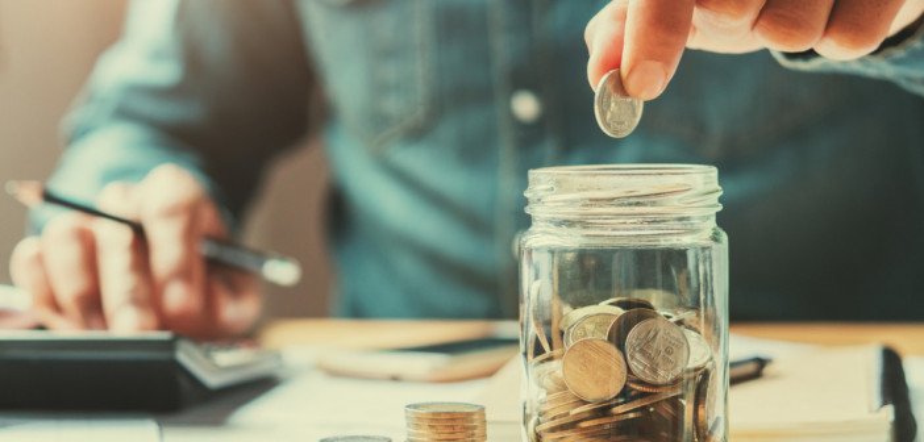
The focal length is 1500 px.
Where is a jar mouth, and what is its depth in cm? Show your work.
Position in the image: (624, 191)
Opposite edges: (524, 194), (719, 188)
Span in pixels = √((719 − 524)² + (194 − 188)²) = 195 px
True span ≈ 6.1 cm
Distance = focal length × true span / span in pixels = 1500 × 6.1 / 195 = 46.9 cm
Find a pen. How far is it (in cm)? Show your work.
Position in the image: (207, 245)
Opposite edges: (7, 184), (299, 276)
Span in pixels = √((299 − 7)² + (276 − 184)²) = 306 px
True span ≈ 13.9 cm
Distance = focal length × true span / span in pixels = 1500 × 13.9 / 306 = 68.1 cm
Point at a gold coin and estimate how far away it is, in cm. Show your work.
Position in the image: (444, 409)
Opposite edges: (404, 409), (483, 409)
Span in pixels = 483 − 404 = 79 px
True span ≈ 2.5 cm
Distance = focal length × true span / span in pixels = 1500 × 2.5 / 79 = 47.5 cm
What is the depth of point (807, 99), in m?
0.849
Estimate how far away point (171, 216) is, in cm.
68.3
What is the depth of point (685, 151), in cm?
85.9
